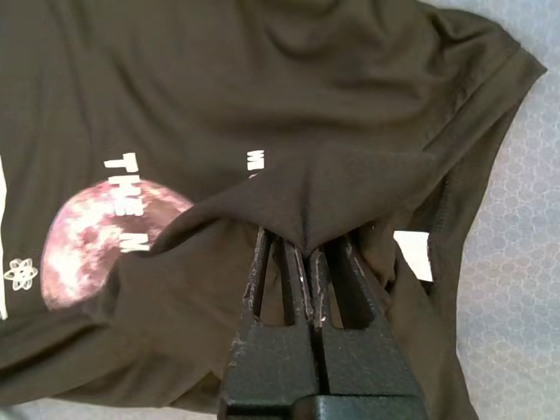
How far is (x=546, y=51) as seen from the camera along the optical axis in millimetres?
197

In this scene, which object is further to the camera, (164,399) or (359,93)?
(164,399)

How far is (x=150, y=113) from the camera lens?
0.678 feet

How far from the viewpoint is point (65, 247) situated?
24.9 cm

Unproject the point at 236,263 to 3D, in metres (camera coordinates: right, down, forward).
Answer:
(-0.021, 0.025, 0.177)

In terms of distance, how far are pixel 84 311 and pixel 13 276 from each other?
7.4 centimetres

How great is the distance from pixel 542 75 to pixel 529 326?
13.7cm

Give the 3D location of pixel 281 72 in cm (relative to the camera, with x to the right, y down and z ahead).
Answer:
(0.0, -7.0, 19.1)

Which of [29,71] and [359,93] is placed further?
[29,71]

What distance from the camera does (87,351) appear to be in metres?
0.226

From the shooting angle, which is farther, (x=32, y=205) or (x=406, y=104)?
(x=32, y=205)

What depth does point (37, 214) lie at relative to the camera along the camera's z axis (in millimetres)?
249

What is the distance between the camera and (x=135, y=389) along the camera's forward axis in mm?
229

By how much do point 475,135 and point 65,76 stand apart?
239mm

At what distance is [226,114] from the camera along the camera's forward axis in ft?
0.645

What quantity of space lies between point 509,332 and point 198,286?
17.8 cm

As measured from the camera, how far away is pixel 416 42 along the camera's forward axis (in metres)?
0.179

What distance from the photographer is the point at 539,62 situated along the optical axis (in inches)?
7.16

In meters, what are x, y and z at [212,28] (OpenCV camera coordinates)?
(-0.037, -0.100, 0.204)

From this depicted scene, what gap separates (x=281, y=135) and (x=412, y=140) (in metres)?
0.064

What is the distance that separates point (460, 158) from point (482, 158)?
1.8 cm
